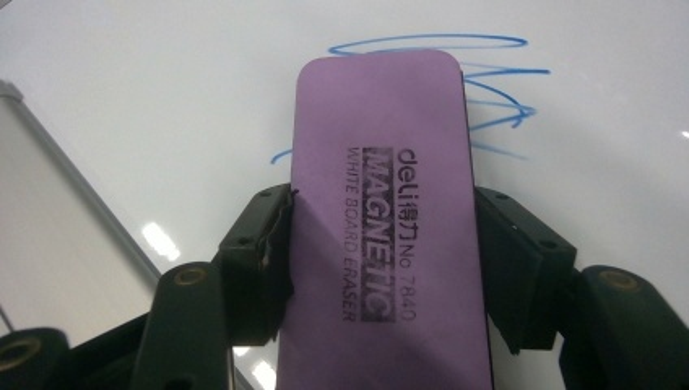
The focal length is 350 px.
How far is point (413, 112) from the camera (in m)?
0.09
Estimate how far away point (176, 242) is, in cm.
12.9
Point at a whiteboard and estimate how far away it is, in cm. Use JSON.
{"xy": [153, 80], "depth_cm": 15.3}
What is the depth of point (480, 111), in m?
0.13
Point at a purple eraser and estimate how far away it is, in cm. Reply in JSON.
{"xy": [384, 325], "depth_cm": 7.8}
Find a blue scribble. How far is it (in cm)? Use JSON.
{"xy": [512, 112], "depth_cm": 12.8}
